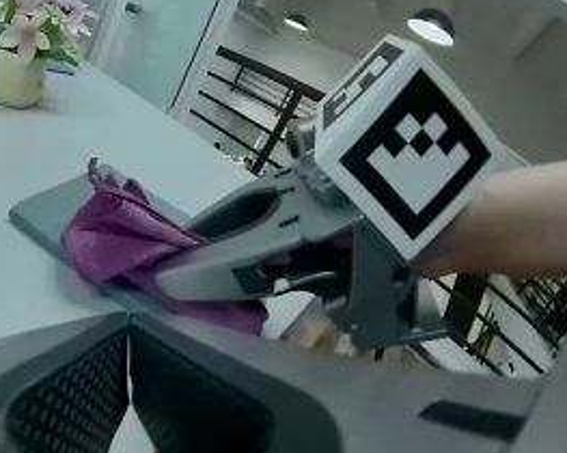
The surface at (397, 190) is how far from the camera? 14.8 cm
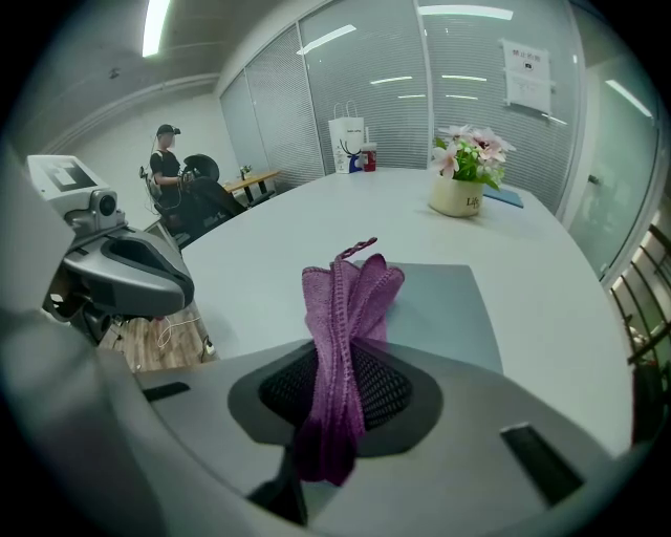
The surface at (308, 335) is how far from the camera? 14.9 cm
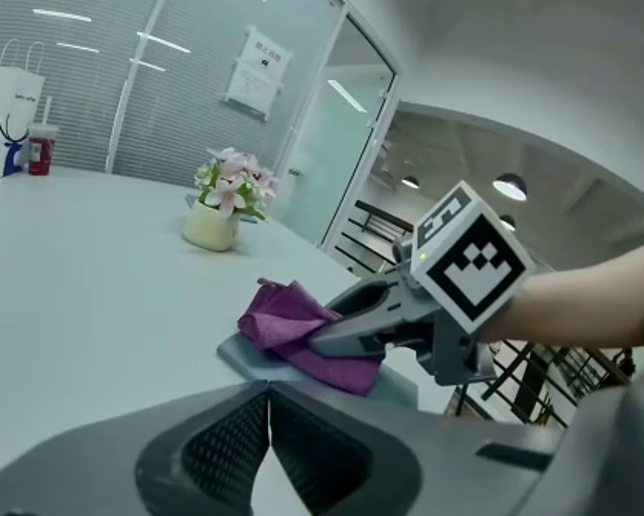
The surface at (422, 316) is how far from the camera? 16.2 cm
